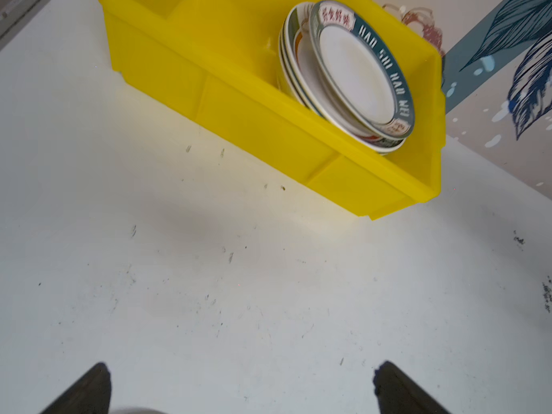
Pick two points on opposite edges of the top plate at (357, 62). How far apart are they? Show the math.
Actual size ≈ 17.8 cm
Edge pixels: (312, 8), (410, 133)
Size in pixels = √((410 - 312)² + (133 - 8)²) = 159 px
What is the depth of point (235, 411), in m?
0.24
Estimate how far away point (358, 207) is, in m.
0.34
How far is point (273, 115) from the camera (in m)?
0.26
